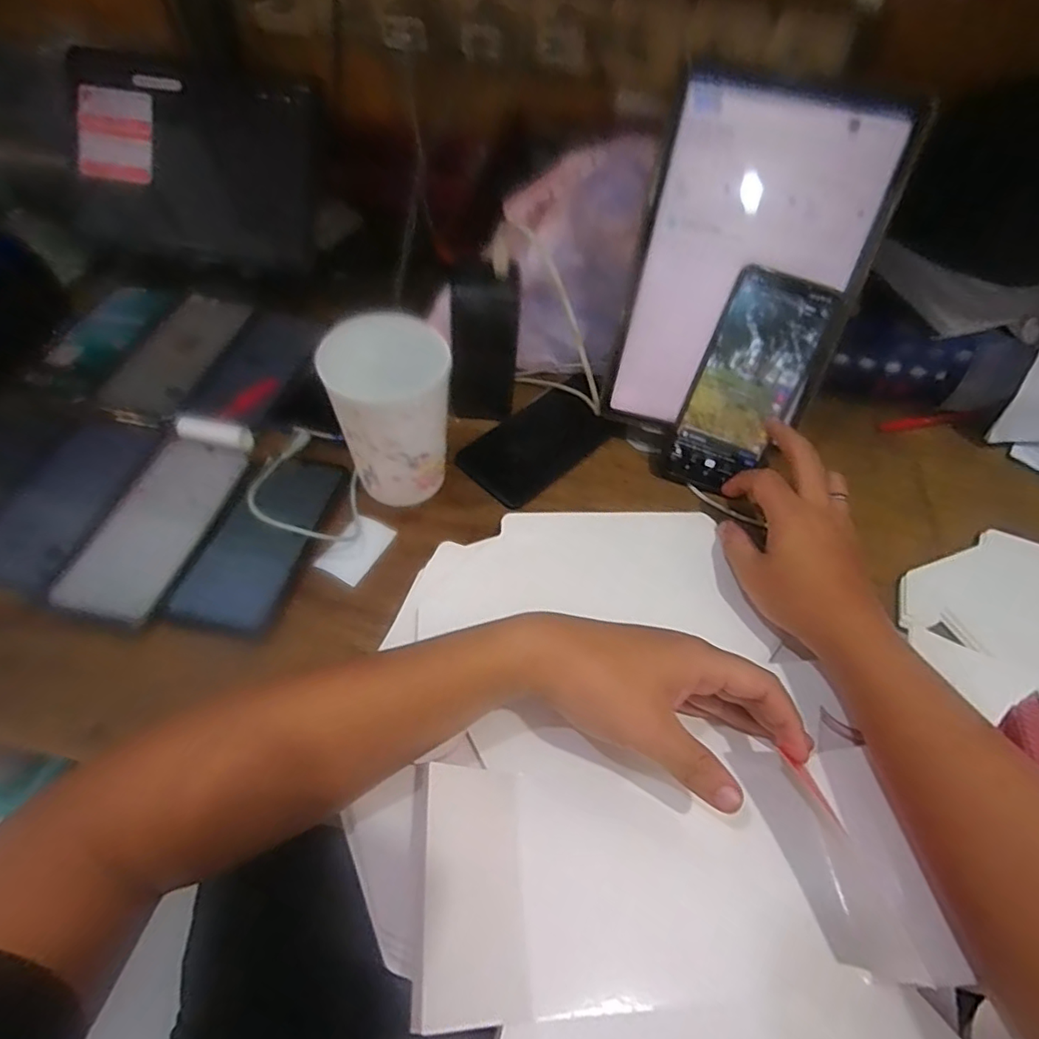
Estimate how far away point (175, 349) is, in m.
0.550
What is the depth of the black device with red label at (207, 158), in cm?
58.9
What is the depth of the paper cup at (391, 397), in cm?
43.4
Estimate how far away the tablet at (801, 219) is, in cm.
43.6
